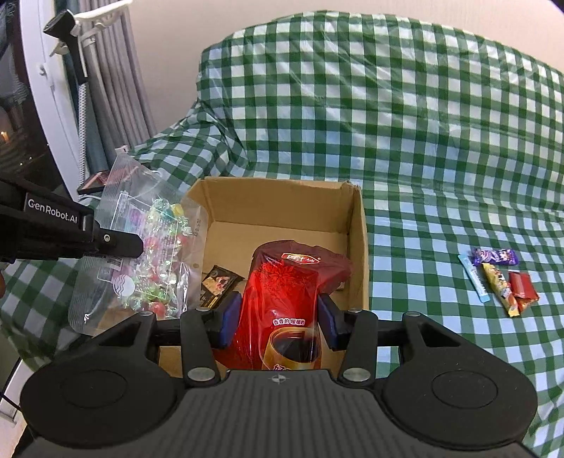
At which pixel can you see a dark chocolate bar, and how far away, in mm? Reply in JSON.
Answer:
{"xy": [216, 284], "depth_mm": 378}

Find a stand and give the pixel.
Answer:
(80,63)

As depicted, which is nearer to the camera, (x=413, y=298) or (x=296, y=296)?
(x=296, y=296)

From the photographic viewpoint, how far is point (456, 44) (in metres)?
0.380

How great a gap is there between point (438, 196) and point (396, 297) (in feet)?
0.999

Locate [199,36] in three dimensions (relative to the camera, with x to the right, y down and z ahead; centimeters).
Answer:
(-27.1, -67.0, 66.3)

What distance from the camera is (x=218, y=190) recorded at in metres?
0.464

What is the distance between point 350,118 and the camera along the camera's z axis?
0.551 meters

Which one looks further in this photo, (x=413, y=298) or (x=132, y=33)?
(x=132, y=33)

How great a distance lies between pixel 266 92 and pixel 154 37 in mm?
590

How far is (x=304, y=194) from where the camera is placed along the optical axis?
432 millimetres

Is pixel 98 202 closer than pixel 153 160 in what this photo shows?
Yes

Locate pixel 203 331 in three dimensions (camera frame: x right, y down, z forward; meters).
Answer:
(-0.025, 0.030, 0.078)

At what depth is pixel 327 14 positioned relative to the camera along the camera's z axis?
459mm

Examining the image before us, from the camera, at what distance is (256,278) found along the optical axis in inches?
5.68

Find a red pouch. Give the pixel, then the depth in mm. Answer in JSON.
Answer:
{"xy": [289, 299], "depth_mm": 133}

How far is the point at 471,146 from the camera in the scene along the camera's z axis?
483mm

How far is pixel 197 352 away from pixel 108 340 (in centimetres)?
3.4

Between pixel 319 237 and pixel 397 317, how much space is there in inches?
7.60

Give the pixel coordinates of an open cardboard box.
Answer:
(357,247)

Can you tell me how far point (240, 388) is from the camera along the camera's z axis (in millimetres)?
52
